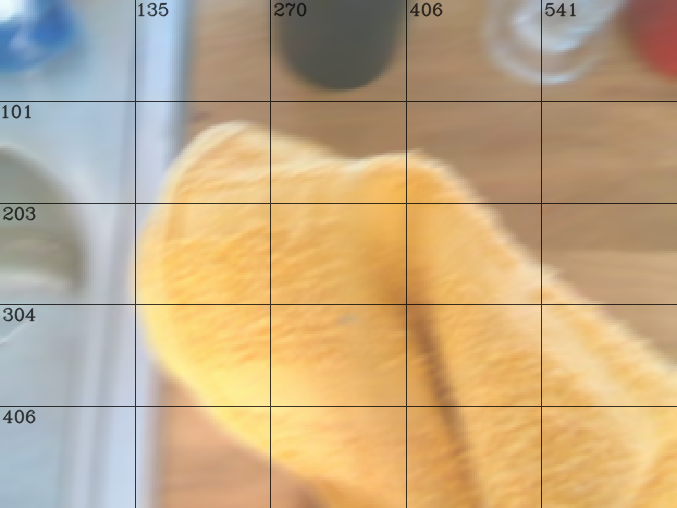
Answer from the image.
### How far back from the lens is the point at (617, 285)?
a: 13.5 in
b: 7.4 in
a: 13.5 in

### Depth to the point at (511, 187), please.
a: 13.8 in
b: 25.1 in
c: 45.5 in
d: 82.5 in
a: 13.8 in

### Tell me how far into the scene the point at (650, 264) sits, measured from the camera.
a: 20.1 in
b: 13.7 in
b: 13.7 in

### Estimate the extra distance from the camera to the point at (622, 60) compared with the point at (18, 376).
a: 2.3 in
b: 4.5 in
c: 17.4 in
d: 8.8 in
a: 2.3 in

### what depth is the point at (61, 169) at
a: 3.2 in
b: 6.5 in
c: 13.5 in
c: 13.5 in

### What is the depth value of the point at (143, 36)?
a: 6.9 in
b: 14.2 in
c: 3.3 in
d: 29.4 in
b: 14.2 in

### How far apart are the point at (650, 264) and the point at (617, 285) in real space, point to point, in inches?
0.9 in

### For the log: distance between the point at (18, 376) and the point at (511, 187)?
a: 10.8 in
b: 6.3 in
a: 10.8 in

